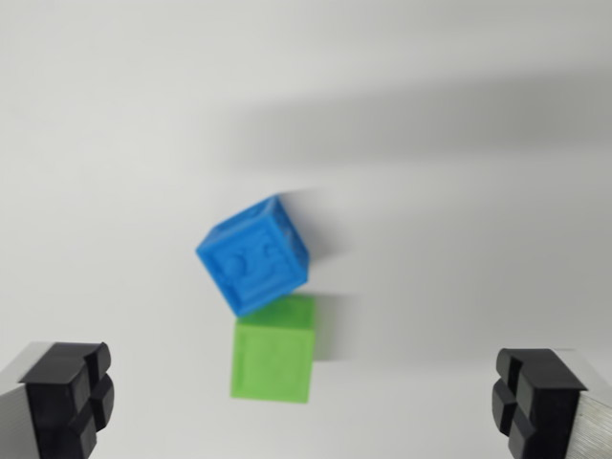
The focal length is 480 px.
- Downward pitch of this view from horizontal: 75 degrees
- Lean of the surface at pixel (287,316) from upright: 0 degrees
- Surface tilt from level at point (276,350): 1 degree
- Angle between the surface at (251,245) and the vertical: 84 degrees
